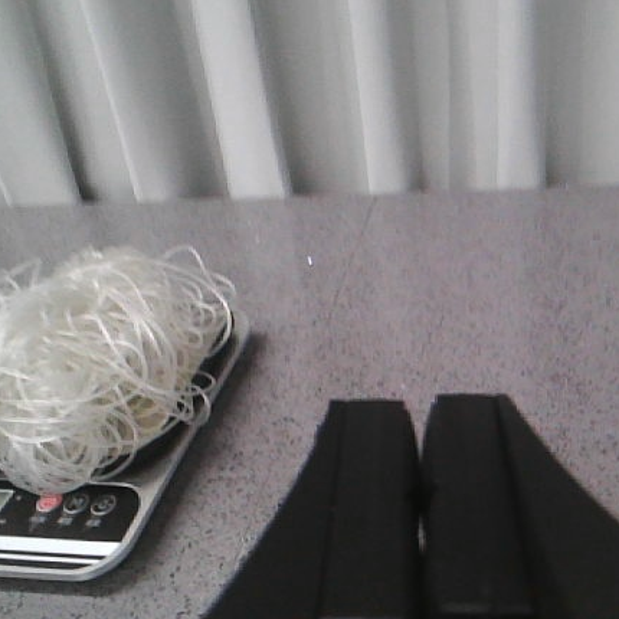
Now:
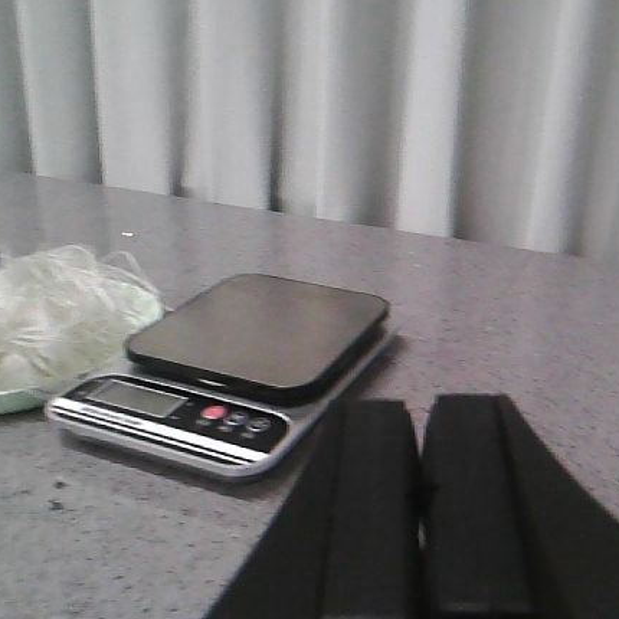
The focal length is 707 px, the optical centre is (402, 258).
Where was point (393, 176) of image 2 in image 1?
[221, 141]
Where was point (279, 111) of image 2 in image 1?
[72, 91]
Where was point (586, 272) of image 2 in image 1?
[440, 211]
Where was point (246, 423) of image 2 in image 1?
[89, 507]
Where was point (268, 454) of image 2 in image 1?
[120, 542]
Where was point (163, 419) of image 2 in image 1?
out of view
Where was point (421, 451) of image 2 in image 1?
on the gripper
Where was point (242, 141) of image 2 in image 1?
[37, 133]
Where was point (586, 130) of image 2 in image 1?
[412, 61]
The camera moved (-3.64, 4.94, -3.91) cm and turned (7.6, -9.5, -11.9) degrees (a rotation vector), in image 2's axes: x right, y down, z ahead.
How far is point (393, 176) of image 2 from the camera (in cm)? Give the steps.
Match in image 1: (221, 141)
Lens distortion: small
With the camera's turn undone = (221, 141) rotated by (-7.6, 9.5, 11.9) degrees = (360, 216)
Parallax in y = 216 - 176 = 40 px
Pixels from centre = 216 - 258 = -42 px
Depth = (focal length * move down - pixels from centre * move ahead) / parallax = (707 * 4.94 - (-42) * (-3.91)) / 40 = (3492.58 - 164.22) / 40 = 3328.36 / 40 = 83.2 cm
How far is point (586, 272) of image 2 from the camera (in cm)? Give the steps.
Match in image 1: (440, 211)
Lens distortion: small
With the camera's turn undone = (440, 211) rotated by (-7.6, 9.5, 11.9) degrees = (558, 326)
Parallax in y = 326 - 272 = 54 px
Pixels from centre = 326 - 258 = 68 px
Depth = (focal length * move down - pixels from centre * move ahead) / parallax = (707 * 4.94 - 68 * (-3.91)) / 54 = (3492.58 - (-265.88)) / 54 = 3758.46 / 54 = 69.6 cm
